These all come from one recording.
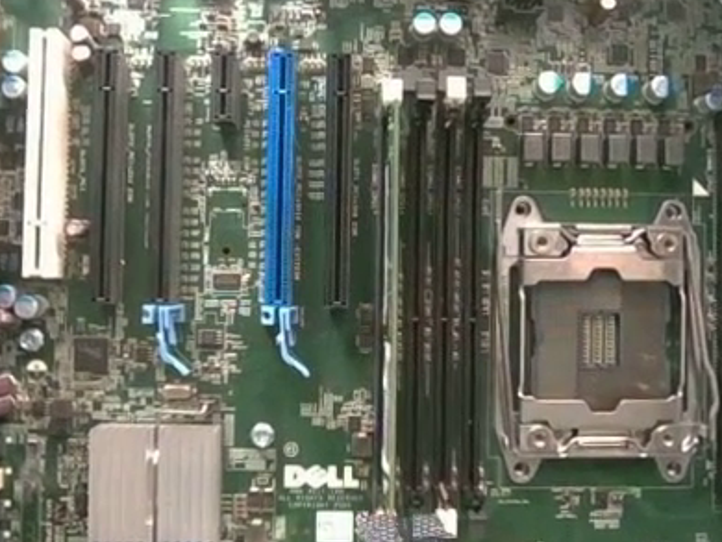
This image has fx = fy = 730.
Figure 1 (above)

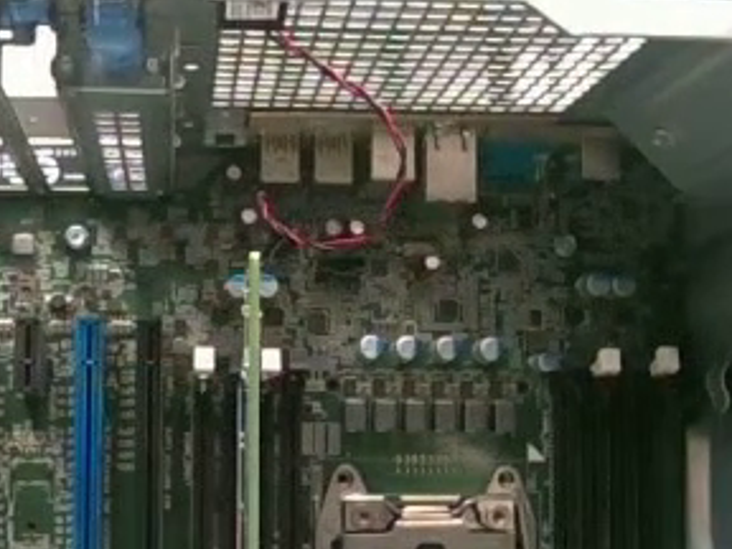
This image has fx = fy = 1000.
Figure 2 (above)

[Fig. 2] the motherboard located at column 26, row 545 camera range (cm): 32
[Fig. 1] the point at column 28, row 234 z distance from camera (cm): 25
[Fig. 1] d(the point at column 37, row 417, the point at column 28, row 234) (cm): 7
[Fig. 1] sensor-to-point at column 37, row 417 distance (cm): 26
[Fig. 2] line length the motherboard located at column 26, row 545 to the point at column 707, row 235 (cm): 25
